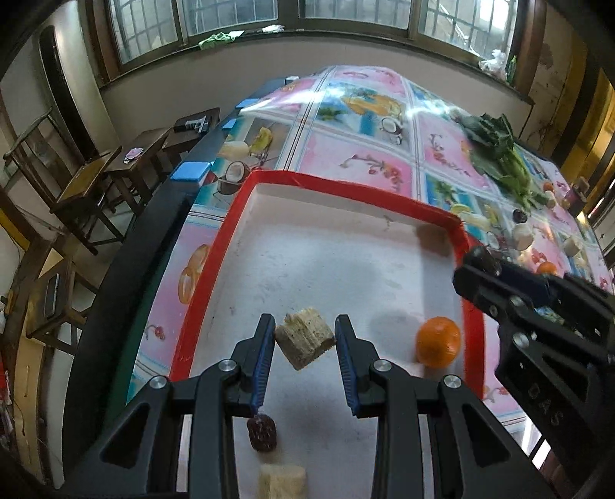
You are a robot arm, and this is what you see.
- Quick one: the spot at pixel (225, 171) or the spot at pixel (183, 359), which is farther out from the camera?
- I'd go with the spot at pixel (225, 171).
- Find the real distance, not the image one, between the spot at pixel (477, 345) and the spot at pixel (225, 171). [mm]
- Approximately 262 millimetres.
- For this image, determine the depth of the spot at pixel (477, 345). [mm]
- 128 millimetres or so.
